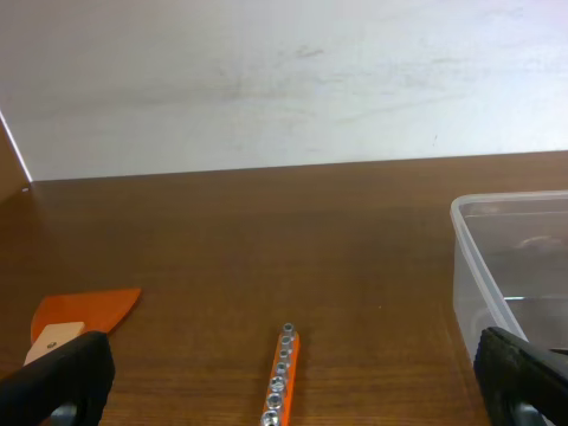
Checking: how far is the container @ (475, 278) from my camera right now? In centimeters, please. Approximately 21.5 cm
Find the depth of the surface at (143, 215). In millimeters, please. Approximately 533 mm
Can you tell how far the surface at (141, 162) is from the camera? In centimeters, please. Approximately 64.9 cm
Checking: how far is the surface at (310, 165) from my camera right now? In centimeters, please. Approximately 61.9 cm
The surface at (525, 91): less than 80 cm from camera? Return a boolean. True
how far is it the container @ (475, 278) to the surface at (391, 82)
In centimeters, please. Approximately 40.4 cm
